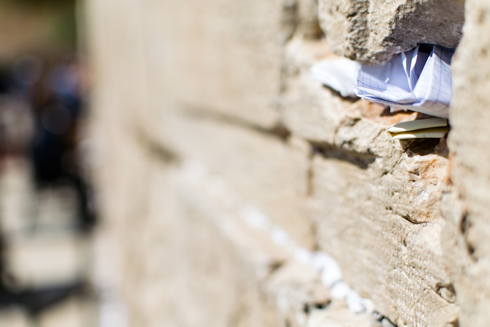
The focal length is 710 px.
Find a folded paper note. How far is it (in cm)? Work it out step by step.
Position in the image: (410, 81)
Edges: (355, 85), (450, 78)
Apparent span = √((450 - 355)² + (85 - 78)²) = 95 px
True span ≈ 6.0 cm
Distance from the camera = focal length · true span / apparent span = 710 · 6.0 / 95 = 44.8 cm
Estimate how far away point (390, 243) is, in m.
0.471
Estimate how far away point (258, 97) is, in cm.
61.7
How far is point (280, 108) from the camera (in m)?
0.585
